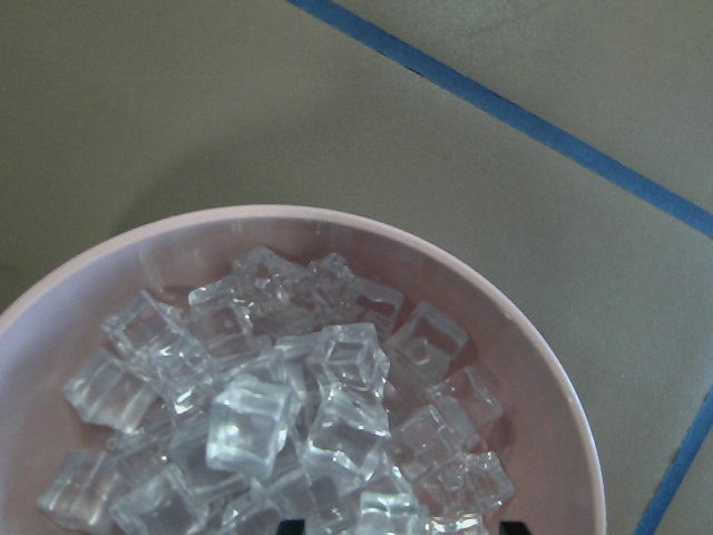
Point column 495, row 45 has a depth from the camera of 24.2 centimeters.
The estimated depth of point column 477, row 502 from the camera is 19.6 centimeters.
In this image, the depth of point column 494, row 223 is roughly 24.7 centimeters.
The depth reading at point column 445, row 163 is 24.4 centimeters.
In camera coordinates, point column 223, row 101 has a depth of 23.6 centimeters.
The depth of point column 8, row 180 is 23.1 centimeters.
